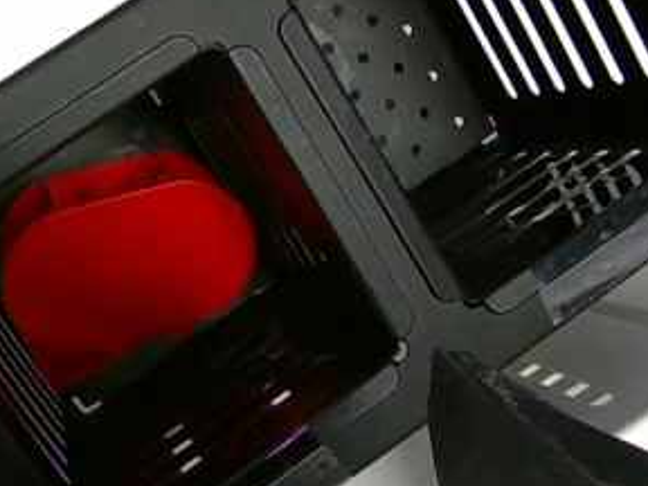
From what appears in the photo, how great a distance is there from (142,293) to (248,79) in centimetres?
6.4

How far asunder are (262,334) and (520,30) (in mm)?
112

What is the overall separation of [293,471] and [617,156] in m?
0.11

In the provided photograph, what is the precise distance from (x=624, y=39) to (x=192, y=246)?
0.12 metres

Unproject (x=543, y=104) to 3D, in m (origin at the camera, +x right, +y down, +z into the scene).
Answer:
(0.064, -0.041, 0.272)

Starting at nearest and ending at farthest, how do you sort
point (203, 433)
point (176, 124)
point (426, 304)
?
1. point (426, 304)
2. point (203, 433)
3. point (176, 124)

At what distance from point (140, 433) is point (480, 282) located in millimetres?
99

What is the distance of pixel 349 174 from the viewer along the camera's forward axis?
180 mm

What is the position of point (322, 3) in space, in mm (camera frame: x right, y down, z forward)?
(-1, -76, 284)

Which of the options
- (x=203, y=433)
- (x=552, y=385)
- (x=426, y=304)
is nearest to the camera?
(x=426, y=304)

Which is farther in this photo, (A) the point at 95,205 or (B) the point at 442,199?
(B) the point at 442,199

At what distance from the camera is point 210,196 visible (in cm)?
21.5

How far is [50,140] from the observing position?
16.0 cm

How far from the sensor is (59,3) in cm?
28.2

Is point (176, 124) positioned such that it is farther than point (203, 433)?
Yes

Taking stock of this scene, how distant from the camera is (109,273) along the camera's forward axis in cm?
20.7

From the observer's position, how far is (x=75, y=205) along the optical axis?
0.20 metres

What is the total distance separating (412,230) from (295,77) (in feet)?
0.13

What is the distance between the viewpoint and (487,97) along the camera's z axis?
299 millimetres

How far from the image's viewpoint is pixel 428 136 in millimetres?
301

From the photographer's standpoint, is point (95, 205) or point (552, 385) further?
point (552, 385)

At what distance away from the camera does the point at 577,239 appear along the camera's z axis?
0.645ft

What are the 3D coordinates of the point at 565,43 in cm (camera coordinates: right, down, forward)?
(6.3, -5.2, 24.4)
